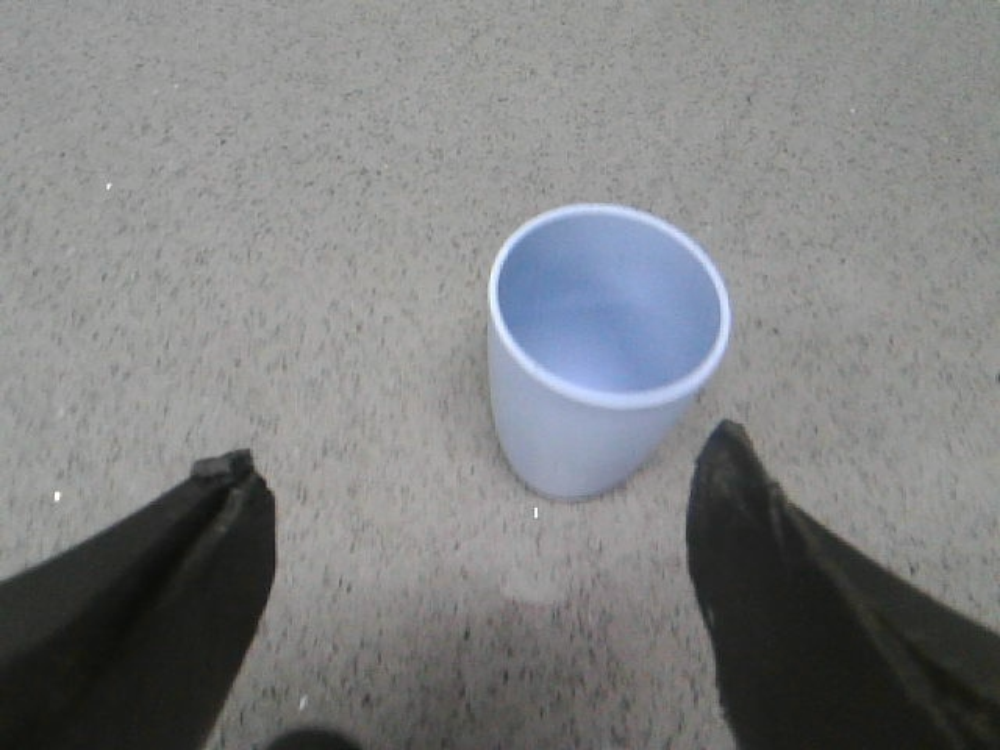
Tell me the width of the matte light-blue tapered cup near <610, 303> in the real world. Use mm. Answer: 74 millimeters
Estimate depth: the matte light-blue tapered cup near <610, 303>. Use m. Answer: 0.305 meters
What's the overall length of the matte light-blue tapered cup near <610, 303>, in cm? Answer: 10.7 centimeters
